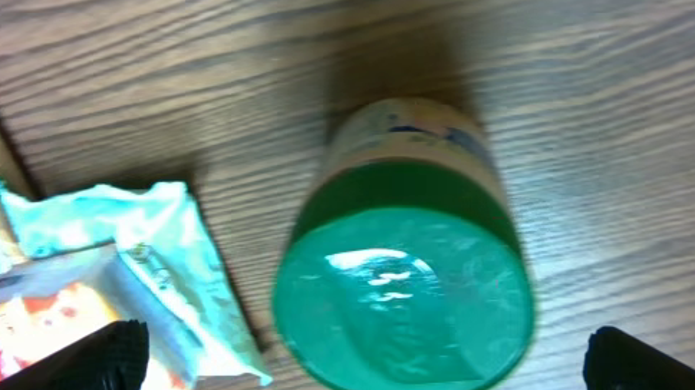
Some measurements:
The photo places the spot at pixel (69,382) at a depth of 7.6 centimetres.
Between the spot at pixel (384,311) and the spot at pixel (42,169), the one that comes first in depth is the spot at pixel (384,311).
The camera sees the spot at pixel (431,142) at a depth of 13.4 centimetres.
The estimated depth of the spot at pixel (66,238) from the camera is 18.6 centimetres.
